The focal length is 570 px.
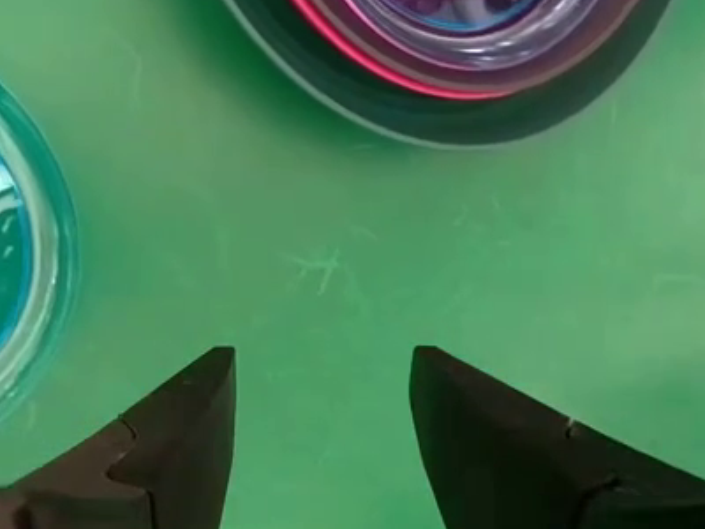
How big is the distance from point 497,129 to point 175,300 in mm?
152

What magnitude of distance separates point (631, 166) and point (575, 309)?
84mm

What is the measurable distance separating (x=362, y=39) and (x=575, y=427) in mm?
177

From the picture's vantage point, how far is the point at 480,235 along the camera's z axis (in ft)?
0.970

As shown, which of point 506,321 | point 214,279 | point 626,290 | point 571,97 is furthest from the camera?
point 626,290

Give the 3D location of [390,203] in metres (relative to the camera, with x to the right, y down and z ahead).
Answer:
(0.016, -0.028, 0.269)

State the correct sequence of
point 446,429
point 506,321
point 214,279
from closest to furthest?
1. point 446,429
2. point 214,279
3. point 506,321

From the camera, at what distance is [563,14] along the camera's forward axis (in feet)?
0.846

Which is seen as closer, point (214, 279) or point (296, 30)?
point (296, 30)

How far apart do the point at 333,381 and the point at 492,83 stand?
0.146 metres

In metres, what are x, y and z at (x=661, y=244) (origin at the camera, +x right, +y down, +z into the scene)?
(0.177, -0.011, 0.357)

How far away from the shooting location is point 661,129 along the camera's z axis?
34.5 centimetres

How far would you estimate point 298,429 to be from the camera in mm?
261

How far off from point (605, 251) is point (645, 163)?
0.178 ft

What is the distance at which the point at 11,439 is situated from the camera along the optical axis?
7.99 inches

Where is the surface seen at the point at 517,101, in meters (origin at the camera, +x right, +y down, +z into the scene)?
(0.069, -0.069, 0.257)

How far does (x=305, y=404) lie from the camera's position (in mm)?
262

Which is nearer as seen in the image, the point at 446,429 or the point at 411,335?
the point at 446,429

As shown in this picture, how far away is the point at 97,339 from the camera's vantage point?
21.4 centimetres

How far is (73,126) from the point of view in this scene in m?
0.201

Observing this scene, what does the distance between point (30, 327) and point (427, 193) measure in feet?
0.601

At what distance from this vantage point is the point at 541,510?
68 mm

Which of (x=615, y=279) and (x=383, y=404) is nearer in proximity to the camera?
(x=383, y=404)
